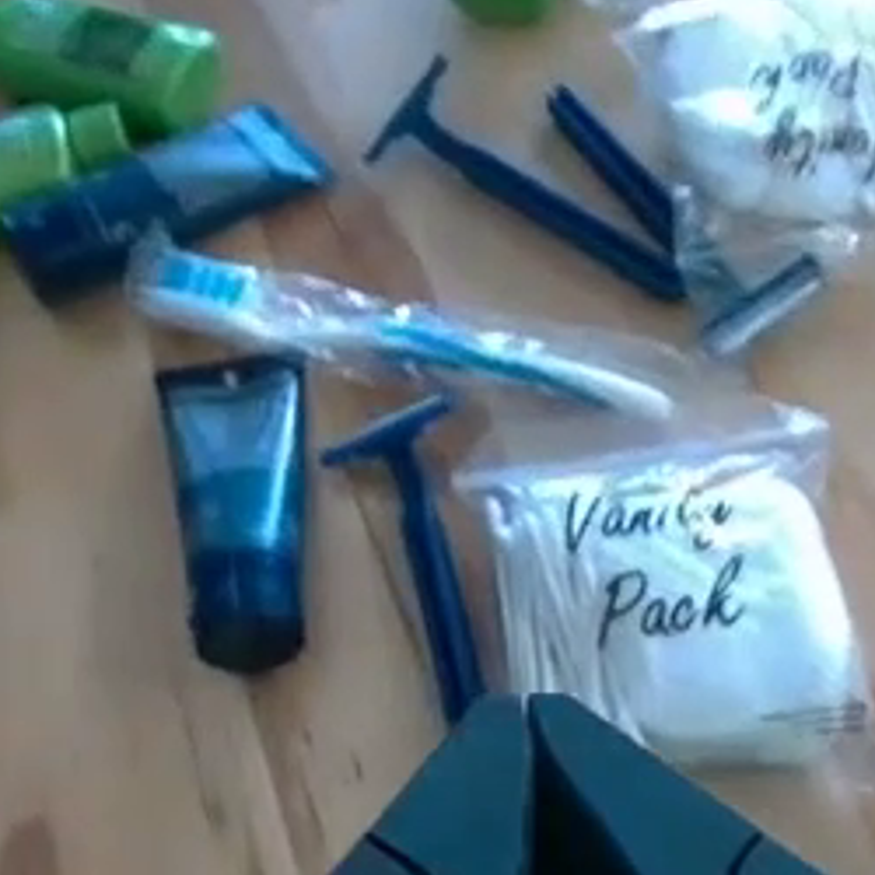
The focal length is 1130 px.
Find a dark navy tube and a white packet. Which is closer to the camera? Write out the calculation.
Dark navy tube: pixel (236, 169), depth ≈ 36.1 cm
White packet: pixel (670, 593), depth ≈ 27.3 cm
Comparison: 27.3 < 36.1
Answer: white packet
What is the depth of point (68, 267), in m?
0.34
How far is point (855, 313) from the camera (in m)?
0.33
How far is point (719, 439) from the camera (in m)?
0.31
